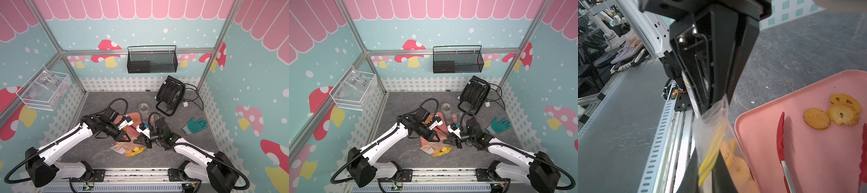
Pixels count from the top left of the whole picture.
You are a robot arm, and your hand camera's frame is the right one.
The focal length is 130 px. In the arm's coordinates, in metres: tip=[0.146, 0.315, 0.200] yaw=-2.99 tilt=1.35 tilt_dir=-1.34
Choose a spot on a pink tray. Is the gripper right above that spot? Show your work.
Pink tray: pixel (815, 160)
Where the gripper would land: (708, 156)
Offset right in the picture ~ 0.130 m
Offset up in the picture ~ 0.050 m, after correcting for the viewing angle (in raw pixels, the point is below the landing spot)
Picture right, in the arm's axes = (cos(yaw), sin(yaw)) = (cos(-2.99), sin(-2.99)) = (-0.989, -0.151)
Picture up, in the arm's axes = (-sin(yaw), cos(yaw)) = (0.151, -0.989)
Move = offset right * picture right + offset up * picture up = 0.130 * (-0.989, -0.151) + 0.050 * (0.151, -0.989) = (-0.121, -0.069) m
New position = tip + move = (0.146, 0.315) + (-0.121, -0.069) = (0.025, 0.246) m
Distance to move = sqrt((-0.121)**2 + (-0.069)**2) = 0.139 m
Lined up (within 0.02 m)? 0.139 >= 0.02, so no
